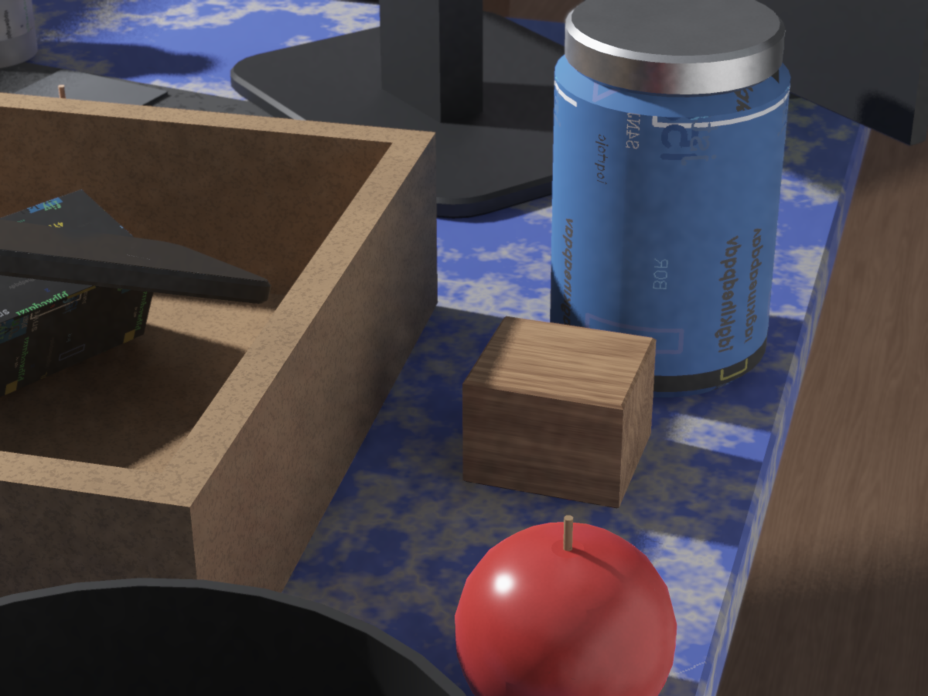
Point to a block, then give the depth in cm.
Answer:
(558, 411), 59.2 cm

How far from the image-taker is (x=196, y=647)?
16.58 inches

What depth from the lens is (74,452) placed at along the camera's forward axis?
2.061ft

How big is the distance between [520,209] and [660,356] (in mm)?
178

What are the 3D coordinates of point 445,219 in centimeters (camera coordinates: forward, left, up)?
(80.1, 0.9, 5.8)

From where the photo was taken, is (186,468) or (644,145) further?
(644,145)

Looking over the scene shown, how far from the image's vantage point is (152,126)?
70.6 cm

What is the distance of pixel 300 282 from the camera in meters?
0.584

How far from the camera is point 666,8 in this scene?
2.101 feet

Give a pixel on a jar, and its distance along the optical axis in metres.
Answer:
(670, 180), 0.617 metres

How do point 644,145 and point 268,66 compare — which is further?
point 268,66

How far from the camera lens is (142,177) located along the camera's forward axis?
2.357 feet

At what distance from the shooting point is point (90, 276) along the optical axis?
1.882ft

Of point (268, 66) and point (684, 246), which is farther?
point (268, 66)

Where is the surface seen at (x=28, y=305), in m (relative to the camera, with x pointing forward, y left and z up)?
(0.633, 0.154, 0.015)

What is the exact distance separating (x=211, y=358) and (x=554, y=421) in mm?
157

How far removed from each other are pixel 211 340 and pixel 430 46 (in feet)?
0.758

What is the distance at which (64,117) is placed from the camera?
28.09 inches

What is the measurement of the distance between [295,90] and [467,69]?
9.7cm
